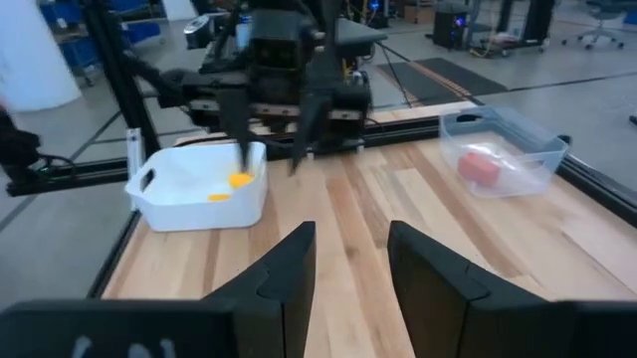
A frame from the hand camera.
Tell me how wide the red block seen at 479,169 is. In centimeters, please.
4.3 centimeters.
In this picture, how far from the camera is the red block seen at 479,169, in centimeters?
51.3 centimeters.
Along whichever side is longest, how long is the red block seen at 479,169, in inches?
2.6 inches.
